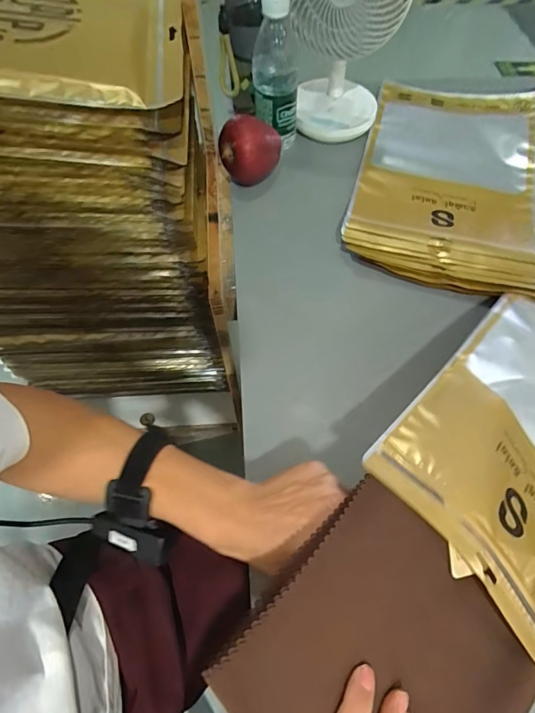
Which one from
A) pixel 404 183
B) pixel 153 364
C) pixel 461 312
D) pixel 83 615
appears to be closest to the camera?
pixel 83 615

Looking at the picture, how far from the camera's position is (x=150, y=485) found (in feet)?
1.038

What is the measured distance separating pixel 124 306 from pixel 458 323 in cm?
45.1

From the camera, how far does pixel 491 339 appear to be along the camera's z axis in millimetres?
421

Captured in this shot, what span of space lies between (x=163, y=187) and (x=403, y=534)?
405 mm

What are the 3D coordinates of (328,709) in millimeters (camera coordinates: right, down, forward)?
(36, 211, 231)

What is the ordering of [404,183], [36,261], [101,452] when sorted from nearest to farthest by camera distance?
[101,452], [36,261], [404,183]

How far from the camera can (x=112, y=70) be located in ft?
1.614

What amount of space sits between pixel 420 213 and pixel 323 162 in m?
0.161

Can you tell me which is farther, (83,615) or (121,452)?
(83,615)

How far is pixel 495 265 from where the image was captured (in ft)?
1.621

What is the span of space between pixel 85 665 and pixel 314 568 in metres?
0.250

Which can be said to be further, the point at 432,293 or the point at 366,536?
the point at 432,293

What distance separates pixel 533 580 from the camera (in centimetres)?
30.3

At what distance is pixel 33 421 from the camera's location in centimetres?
32.7

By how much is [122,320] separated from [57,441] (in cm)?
34.4

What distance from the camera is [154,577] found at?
1.366 feet

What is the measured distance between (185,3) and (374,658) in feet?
2.142

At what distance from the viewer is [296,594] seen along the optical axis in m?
0.250

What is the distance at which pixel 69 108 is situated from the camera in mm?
389

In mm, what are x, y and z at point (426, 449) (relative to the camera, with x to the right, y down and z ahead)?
(131, 77, 329)

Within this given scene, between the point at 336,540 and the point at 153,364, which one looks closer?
the point at 336,540

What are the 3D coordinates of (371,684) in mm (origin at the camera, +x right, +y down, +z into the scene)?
(65, 206, 243)
